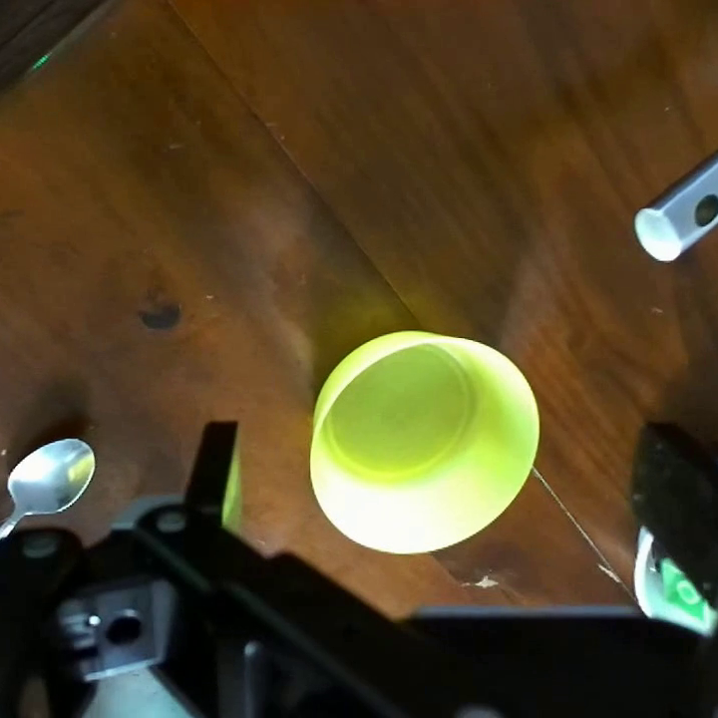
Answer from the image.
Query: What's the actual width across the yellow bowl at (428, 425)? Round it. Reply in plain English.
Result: It's about 5 in across.
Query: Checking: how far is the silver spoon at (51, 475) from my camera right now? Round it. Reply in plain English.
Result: Its depth is about 15 in.
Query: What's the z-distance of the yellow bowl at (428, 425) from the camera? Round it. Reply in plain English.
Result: Roughly 16 in.
